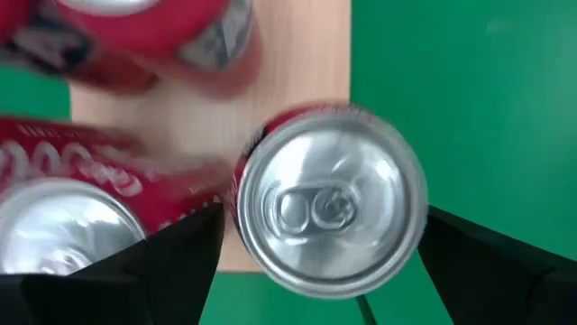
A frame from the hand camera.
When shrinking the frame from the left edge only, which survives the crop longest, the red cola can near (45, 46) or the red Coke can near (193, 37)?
The red Coke can

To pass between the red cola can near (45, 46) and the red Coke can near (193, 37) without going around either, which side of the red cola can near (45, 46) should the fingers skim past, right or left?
Right

